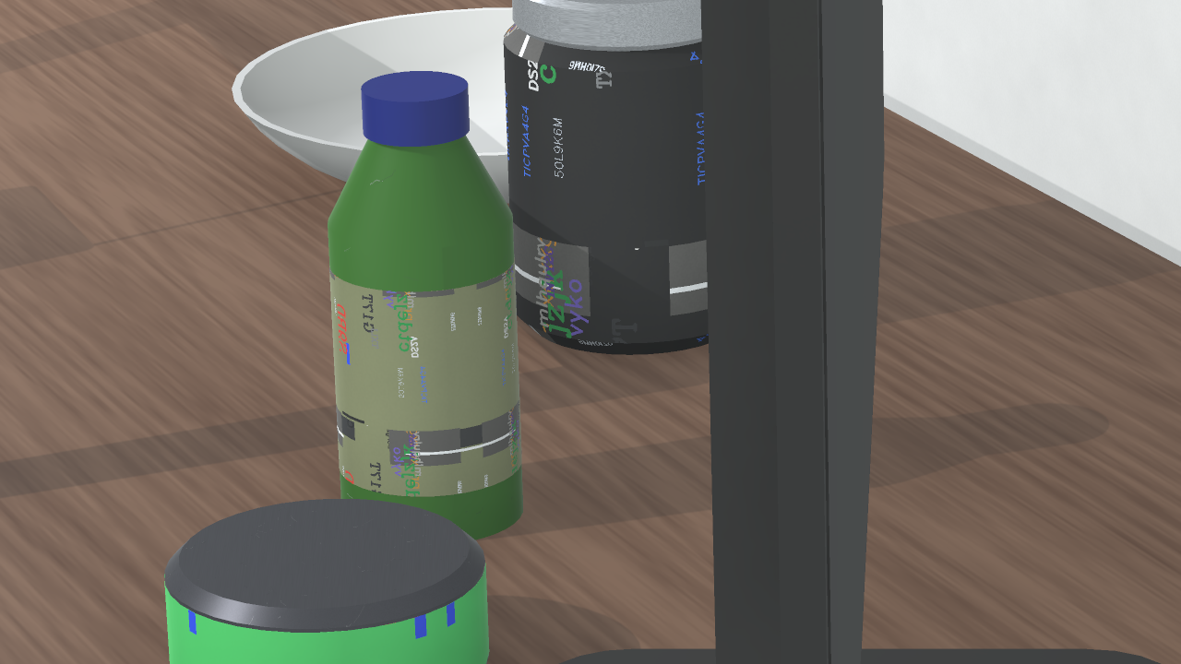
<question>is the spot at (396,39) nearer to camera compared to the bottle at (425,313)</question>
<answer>no</answer>
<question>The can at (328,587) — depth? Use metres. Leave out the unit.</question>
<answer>1.31</answer>
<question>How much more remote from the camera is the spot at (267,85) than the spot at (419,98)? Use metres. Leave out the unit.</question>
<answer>0.37</answer>
